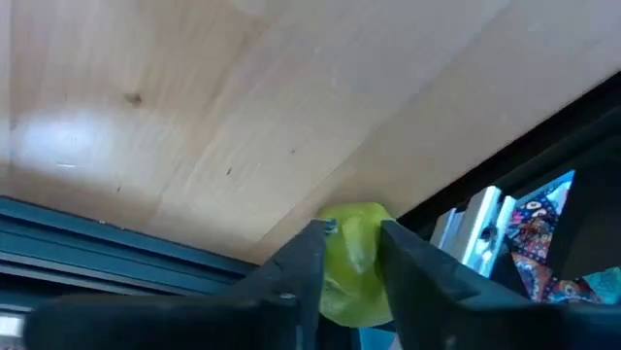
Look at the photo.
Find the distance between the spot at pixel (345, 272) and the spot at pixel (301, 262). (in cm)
Around 3.0 centimeters, point to point.
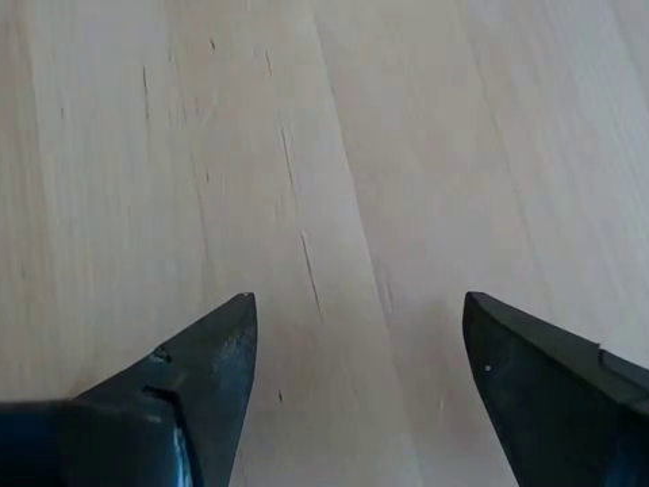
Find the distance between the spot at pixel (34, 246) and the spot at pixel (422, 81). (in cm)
Around 12.2 centimeters, point to point.
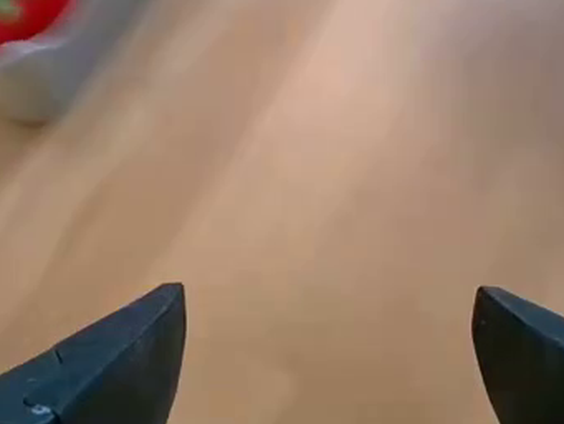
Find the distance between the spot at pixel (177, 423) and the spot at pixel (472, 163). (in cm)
Around 22.8 centimeters, point to point.
